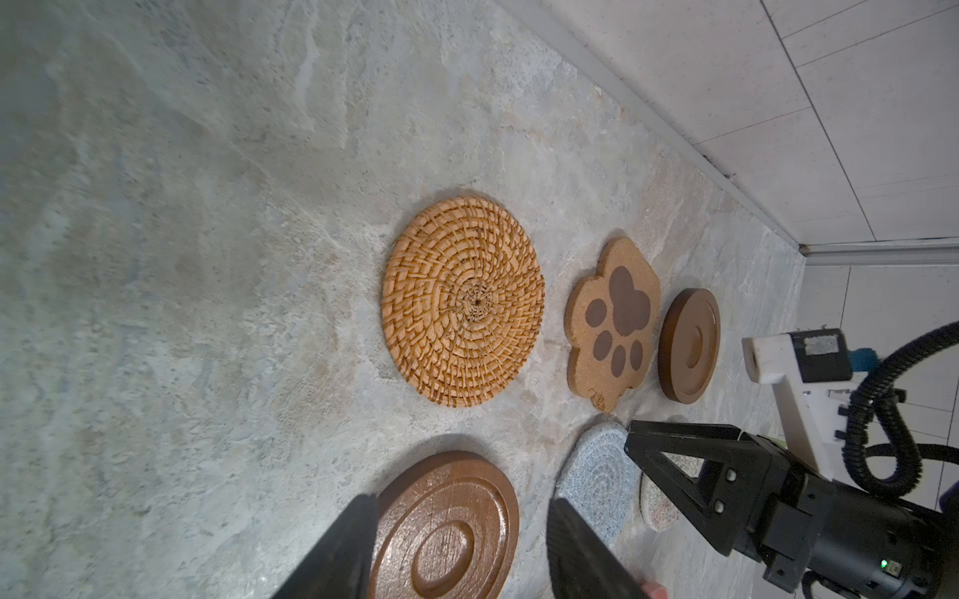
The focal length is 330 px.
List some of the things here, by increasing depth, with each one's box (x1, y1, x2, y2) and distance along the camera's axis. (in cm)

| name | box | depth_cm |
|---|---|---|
| woven rattan coaster | [381, 197, 544, 407] | 18.2 |
| round brown wooden coaster | [369, 451, 519, 599] | 19.2 |
| paw-shaped cork coaster | [564, 237, 660, 413] | 25.8 |
| round gray stone coaster | [555, 422, 640, 546] | 27.6 |
| round brown wooden coaster | [658, 289, 720, 404] | 33.6 |
| round gray stone coaster | [639, 454, 703, 532] | 34.4 |

